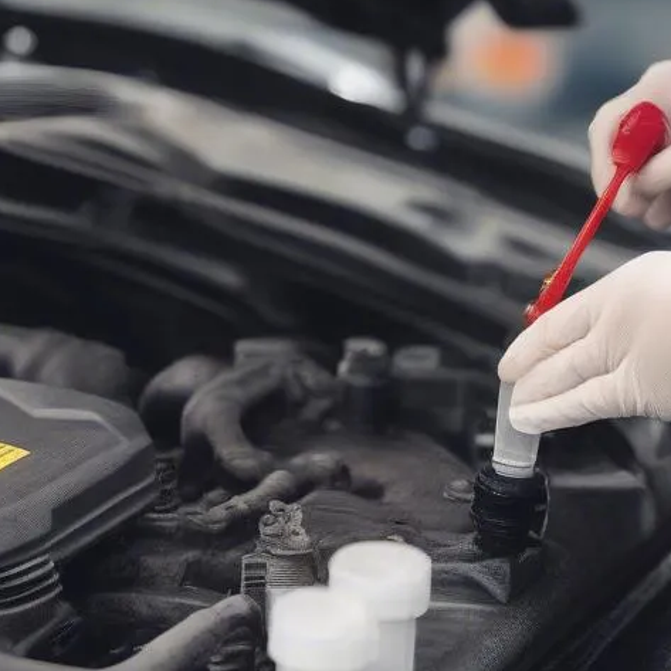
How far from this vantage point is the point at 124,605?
99 centimetres

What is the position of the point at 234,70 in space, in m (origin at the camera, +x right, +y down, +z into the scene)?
(-0.12, -0.32, 1.87)

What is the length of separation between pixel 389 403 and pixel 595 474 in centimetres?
17

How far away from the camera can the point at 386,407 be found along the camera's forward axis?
1226 mm

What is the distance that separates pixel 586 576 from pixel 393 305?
1.35 feet

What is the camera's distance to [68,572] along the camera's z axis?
1.02 meters

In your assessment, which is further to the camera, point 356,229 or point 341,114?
point 341,114

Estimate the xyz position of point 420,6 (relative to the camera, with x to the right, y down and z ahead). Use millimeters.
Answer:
(91, -351, 1672)

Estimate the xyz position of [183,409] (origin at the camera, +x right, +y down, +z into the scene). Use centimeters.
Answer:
(-11, 5, 119)

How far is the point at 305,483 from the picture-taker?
3.60 feet

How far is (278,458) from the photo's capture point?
114 cm

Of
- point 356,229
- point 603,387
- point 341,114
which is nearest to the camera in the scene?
point 603,387

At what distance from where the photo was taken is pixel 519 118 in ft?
16.3

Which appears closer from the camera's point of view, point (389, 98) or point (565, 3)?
point (565, 3)

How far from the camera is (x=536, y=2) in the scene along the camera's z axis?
155cm

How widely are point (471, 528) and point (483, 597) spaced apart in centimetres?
7

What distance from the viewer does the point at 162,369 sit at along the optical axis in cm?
136

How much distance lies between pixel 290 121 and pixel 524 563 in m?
0.85

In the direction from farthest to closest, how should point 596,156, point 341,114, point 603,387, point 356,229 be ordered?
1. point 341,114
2. point 356,229
3. point 596,156
4. point 603,387

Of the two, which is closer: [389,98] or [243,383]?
[243,383]

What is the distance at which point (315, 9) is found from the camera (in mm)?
1722

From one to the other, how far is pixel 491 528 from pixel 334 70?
124 centimetres

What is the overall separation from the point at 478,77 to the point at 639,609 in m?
3.84
